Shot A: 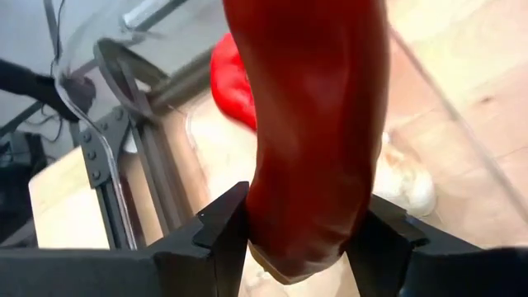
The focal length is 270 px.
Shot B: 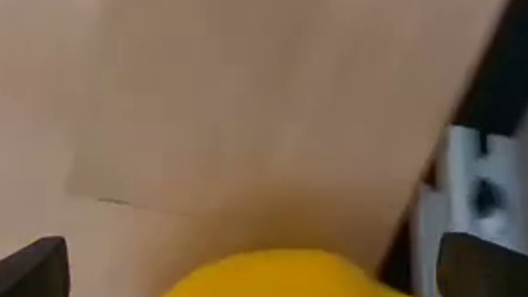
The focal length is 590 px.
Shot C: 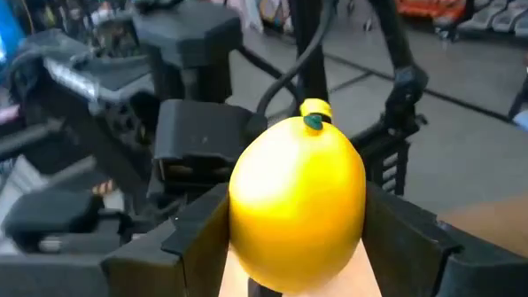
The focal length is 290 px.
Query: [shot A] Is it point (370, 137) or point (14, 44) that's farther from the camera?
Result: point (14, 44)
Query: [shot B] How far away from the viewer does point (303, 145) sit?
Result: 5.9 in
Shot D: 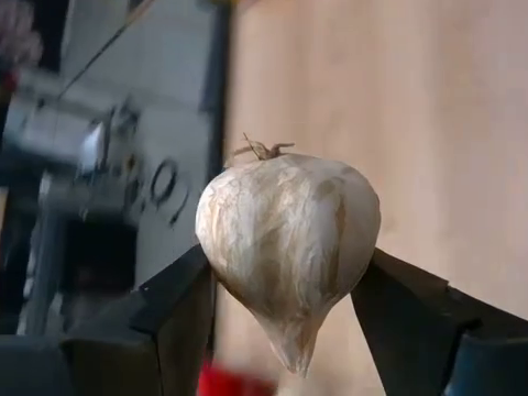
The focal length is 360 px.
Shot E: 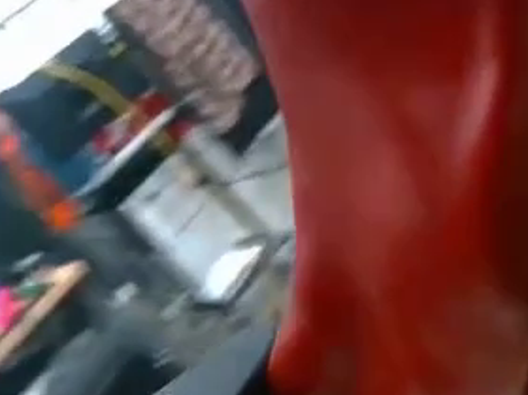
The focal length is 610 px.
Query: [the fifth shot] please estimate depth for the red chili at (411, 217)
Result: 2.4 in
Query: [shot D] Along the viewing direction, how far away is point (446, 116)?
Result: 13.2 in
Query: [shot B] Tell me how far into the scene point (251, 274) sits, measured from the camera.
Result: 5.6 in
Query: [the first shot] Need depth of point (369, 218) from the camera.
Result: 3.0 in
